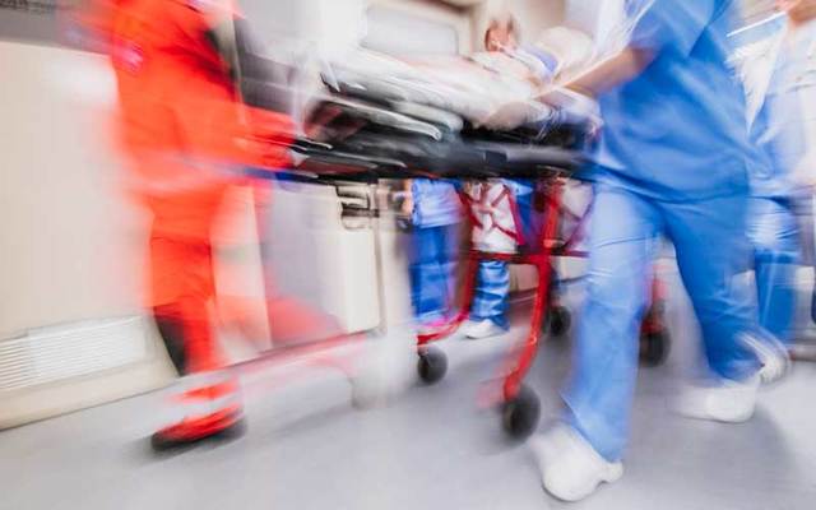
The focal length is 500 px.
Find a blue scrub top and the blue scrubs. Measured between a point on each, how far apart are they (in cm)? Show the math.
Blue scrub top: pixel (784, 117), depth ≈ 214.7 cm
Blue scrubs: pixel (779, 189), depth ≈ 208.8 cm
Difference in the image plane ≈ 31.9 cm
Depth difference = 214.7 - 208.8 = 5.9 cm
Total distance = √(difference in the image plane² + depth difference²) = √(31.9² + 5.9²) = 32.4 cm
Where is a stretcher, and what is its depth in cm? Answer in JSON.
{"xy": [476, 156], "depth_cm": 153.1}
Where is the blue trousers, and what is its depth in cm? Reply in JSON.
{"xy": [630, 300], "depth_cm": 139.4}
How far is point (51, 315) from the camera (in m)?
2.16
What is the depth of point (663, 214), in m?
1.43
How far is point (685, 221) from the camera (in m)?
1.40
